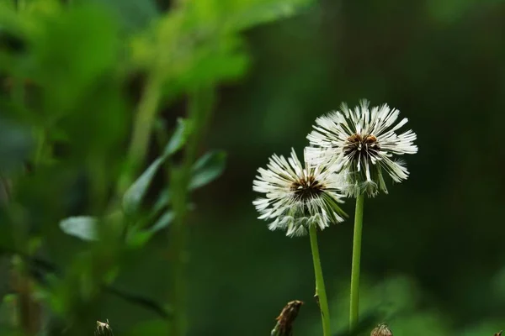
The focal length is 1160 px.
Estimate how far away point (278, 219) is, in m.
0.405
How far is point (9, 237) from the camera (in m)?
0.313
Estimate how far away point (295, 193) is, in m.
0.408
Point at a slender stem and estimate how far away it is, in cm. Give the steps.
Location: (356, 263)
Edge pixels: (353, 328), (361, 194)
Span in the image = √((361 − 353)² + (328 − 194)²) = 134 px
Physical span ≈ 4.3 cm
Depth = focal length × physical span ÷ span in the image = 1160 × 4.3 ÷ 134 = 37.2 cm
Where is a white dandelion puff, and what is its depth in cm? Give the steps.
Location: (362, 146)
Edge pixels: (309, 133), (416, 152)
Span in the image = √((416 − 309)² + (152 − 133)²) = 109 px
Physical span ≈ 3.8 cm
Depth = focal length × physical span ÷ span in the image = 1160 × 3.8 ÷ 109 = 40.4 cm
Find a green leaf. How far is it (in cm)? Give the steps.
Location: (152, 169)
Edge pixels: (124, 212), (188, 121)
Span in the image = √((188 − 124)² + (212 − 121)²) = 111 px
Physical span ≈ 3.4 cm
Depth = focal length × physical span ÷ span in the image = 1160 × 3.4 ÷ 111 = 35.5 cm
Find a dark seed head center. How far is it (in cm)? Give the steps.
Location: (361, 145)
Edge pixels: (343, 147), (378, 144)
Span in the image = √((378 − 343)² + (147 − 144)²) = 35 px
Physical span ≈ 1.2 cm
Depth = focal length × physical span ÷ span in the image = 1160 × 1.2 ÷ 35 = 39.8 cm
